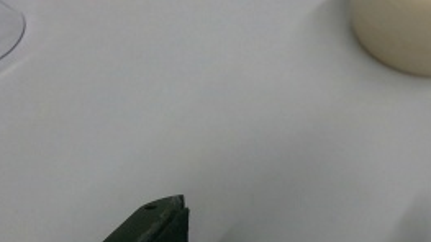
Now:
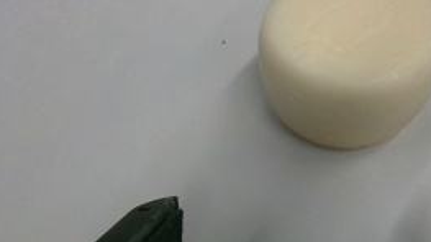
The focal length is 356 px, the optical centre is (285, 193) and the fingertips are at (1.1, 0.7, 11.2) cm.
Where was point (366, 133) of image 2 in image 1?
out of view
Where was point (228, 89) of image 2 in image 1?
[315, 11]
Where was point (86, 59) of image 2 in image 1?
out of view
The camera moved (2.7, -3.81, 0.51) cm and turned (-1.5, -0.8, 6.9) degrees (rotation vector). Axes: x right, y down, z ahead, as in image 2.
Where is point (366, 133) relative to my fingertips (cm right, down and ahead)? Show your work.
In image 1: out of view, so can't triangulate
Depth by eye ≈ 12.4 cm
Right of the camera = (x − centre x) × depth / focal length = (366 − 285) × 12.4 / 356 = 2.8 cm
Down from the camera = (y − centre y) × depth / focal length = (133 − 193) × 12.4 / 356 = -2.1 cm
Offset = (right, down, depth) − fingertips = (2.8, -2.1, 12.4) − (1.1, 0.7, 11.2) = (1.7, -2.8, 1.2) cm
Would closing now pinch that exact spot? no
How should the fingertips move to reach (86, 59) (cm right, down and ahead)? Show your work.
In image 1: out of view, so can't triangulate
Depth by eye ≈ 16.4 cm
Right of the camera ≈ -9.3 cm
Down from the camera ≈ -6.3 cm
Offset = (right, down, depth) − fingertips = (-9.3, -6.3, 16.4) − (1.1, 0.7, 11.2) = (-10.4, -7.0, 5.2) cm
Would closing now pinch that exact spot? no
